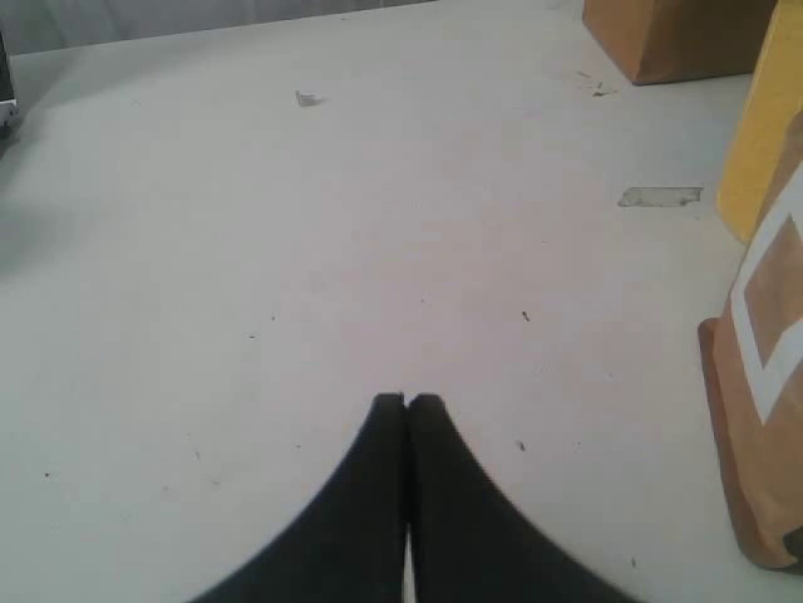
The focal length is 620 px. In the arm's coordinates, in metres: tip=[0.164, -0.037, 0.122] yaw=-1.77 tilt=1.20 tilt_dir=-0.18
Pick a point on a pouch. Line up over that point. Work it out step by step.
Pouch: at (765, 325)
Spot straight below the gripper: below the image
Gap right in the image ≈ 0.131 m
Gap up in the image ≈ 0.093 m
Image right, in the arm's axes = (cos(yaw), sin(yaw)) = (cos(-1.77), sin(-1.77)) = (-0.198, -0.980)
Image up, in the arm's axes = (-sin(yaw), cos(yaw)) = (0.980, -0.198)
Move = gap right · image right + gap up · image up = 0.131 · (-0.198, -0.980) + 0.093 · (0.980, -0.198) = (0.065, -0.147) m
Goal = tip + move = (0.164, -0.037) + (0.065, -0.147) = (0.229, -0.184) m
Distance to move = √(0.065² + (-0.147)²) = 0.161 m
Already lined up (within 0.02 m)? 0.161 ≥ 0.02, so no
